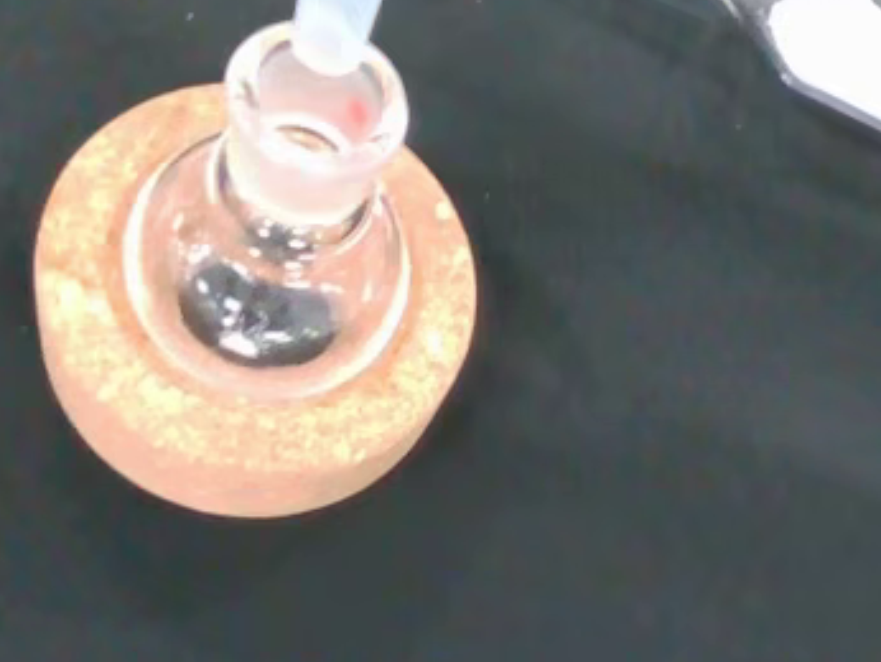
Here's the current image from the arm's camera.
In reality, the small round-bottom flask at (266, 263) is 4.5 cm wide.
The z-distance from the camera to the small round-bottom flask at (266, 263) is 26.1 cm.
